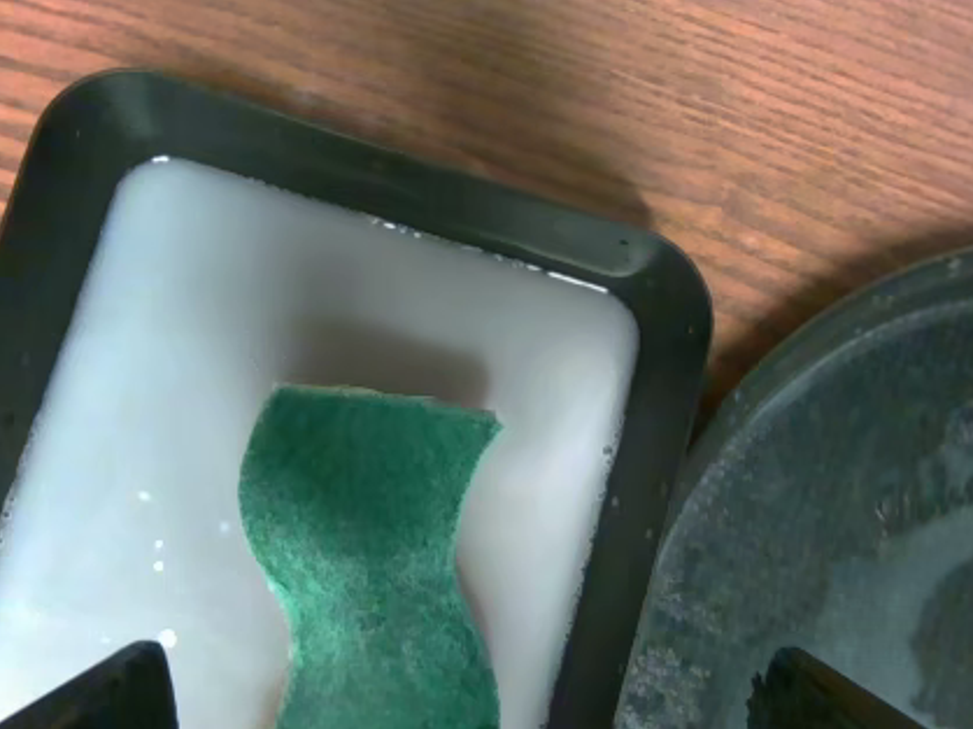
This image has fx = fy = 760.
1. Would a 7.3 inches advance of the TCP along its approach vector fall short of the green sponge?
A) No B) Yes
A
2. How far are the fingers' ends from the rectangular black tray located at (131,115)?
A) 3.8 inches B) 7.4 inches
B
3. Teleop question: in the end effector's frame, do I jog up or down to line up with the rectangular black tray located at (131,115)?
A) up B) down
A
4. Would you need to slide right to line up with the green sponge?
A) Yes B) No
B
